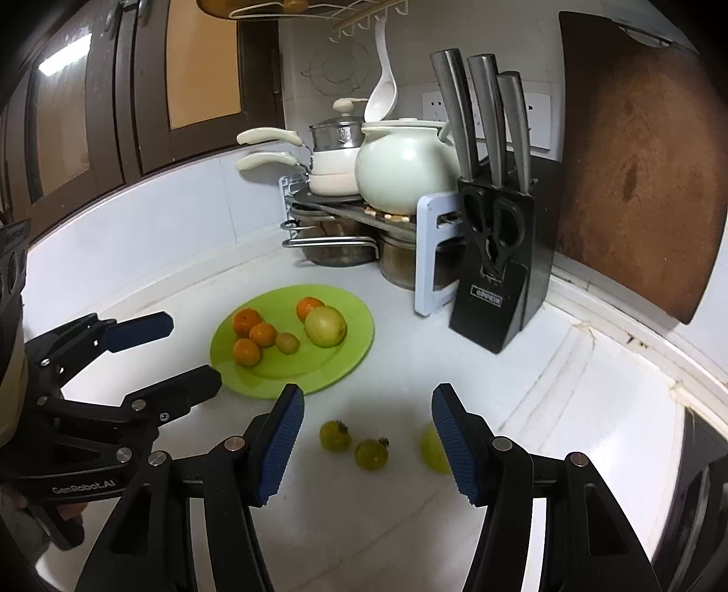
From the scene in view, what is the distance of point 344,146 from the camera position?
0.425 metres

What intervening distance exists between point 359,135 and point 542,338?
43.5 cm

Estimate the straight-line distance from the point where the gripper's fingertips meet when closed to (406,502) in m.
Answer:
0.139

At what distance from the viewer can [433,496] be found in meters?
0.194

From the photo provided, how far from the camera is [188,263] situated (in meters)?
0.506

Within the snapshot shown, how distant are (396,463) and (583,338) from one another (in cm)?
32.8

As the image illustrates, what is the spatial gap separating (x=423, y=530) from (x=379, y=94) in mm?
578

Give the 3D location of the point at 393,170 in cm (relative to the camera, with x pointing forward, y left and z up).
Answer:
(30.9, -3.1, 17.2)

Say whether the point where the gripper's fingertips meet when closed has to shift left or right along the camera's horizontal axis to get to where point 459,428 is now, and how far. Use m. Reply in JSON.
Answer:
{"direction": "right", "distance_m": 0.030}

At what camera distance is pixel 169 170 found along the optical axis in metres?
0.417

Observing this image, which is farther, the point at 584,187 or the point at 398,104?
the point at 398,104

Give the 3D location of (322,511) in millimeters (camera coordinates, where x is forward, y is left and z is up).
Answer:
(188, 38, -164)

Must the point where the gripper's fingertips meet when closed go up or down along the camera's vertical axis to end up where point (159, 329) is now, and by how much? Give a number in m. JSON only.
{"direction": "up", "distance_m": 0.025}

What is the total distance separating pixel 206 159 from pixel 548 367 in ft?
2.258

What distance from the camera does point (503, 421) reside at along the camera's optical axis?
24.6cm

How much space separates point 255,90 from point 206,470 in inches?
28.47

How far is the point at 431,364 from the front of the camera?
32.0cm

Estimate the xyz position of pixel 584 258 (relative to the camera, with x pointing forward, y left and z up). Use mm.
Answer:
(309, -310, 77)

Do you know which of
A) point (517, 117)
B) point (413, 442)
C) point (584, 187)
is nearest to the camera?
point (517, 117)

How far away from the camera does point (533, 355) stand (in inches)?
12.36

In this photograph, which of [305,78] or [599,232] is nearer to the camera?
[599,232]

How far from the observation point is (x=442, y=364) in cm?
31.7

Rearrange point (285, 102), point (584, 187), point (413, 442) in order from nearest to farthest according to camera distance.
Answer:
point (413, 442) → point (584, 187) → point (285, 102)

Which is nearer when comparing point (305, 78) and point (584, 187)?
point (584, 187)

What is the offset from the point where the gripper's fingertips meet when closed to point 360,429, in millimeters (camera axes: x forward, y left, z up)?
(126, 9, -76)

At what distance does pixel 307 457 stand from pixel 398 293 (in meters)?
0.292

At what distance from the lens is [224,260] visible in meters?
0.549
